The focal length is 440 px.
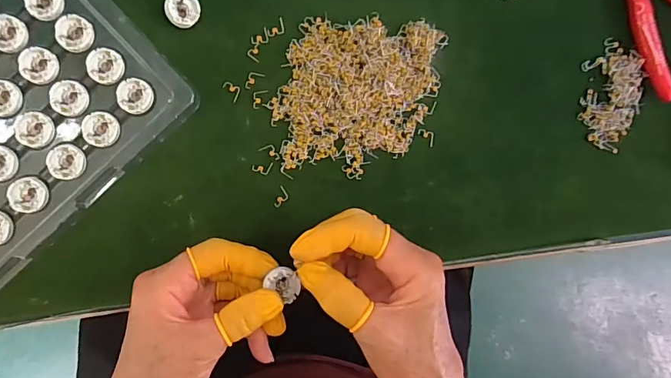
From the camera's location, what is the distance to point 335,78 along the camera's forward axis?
0.302 m

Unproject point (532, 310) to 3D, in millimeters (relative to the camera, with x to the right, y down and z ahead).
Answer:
(480, 299, 1151)

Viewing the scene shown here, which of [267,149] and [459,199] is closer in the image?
[267,149]

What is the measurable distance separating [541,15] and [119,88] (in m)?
0.313

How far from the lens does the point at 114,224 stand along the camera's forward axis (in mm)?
289

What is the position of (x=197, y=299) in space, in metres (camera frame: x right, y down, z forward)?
(-0.086, 0.068, 0.264)

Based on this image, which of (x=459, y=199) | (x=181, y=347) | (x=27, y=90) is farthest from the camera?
(x=459, y=199)

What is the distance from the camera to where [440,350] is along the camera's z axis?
0.249 m

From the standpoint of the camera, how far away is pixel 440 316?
0.248 m

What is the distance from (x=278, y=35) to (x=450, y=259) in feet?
0.682

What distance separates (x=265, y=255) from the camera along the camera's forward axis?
0.265m

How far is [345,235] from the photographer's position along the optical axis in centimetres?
24.5

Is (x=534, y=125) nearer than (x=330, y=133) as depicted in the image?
No

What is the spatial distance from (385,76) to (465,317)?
34.2cm

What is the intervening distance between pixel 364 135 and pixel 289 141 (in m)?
0.054

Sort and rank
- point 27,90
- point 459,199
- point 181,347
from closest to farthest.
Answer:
point 181,347 → point 27,90 → point 459,199

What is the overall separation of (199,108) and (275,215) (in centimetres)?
9.3

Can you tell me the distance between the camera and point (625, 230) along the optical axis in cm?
37.9

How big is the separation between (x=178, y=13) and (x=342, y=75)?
11.8 centimetres

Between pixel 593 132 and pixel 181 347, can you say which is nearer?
pixel 181 347

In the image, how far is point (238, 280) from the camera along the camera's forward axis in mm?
276

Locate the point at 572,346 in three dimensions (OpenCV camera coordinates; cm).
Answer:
(58.6, 39.4, 118.1)

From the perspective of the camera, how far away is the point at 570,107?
1.179 ft
